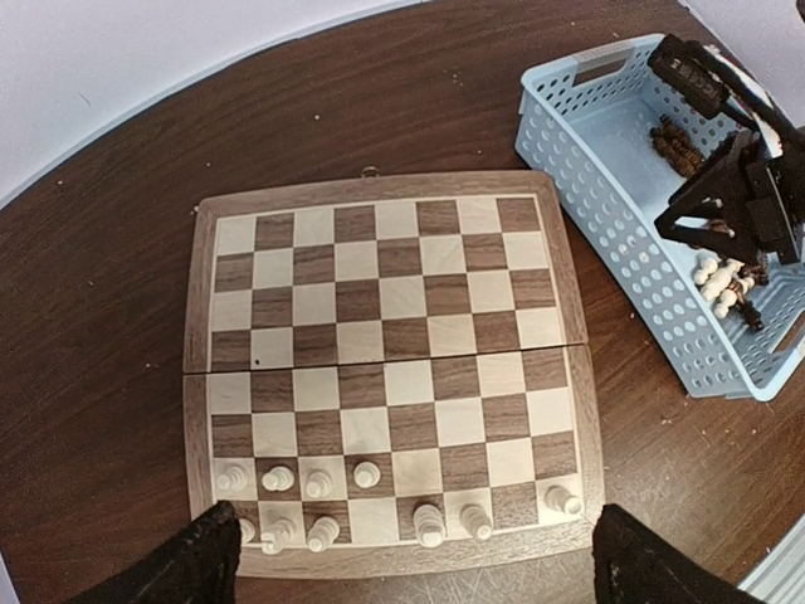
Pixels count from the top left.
In the robot's wrist image, does the tool tip move up or down to aim at the basket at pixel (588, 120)?
(A) down
(B) up
Answer:
B
Is the board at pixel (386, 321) less than 40 cm from the gripper's fingertips?
(A) No
(B) Yes
Answer:
B
Should the end effector go left or right so it's aligned with the basket?
(A) right
(B) left
Answer:
A
Would the hand remain short of the basket following a 80 cm forward move along its axis?
(A) Yes
(B) No
Answer:
B
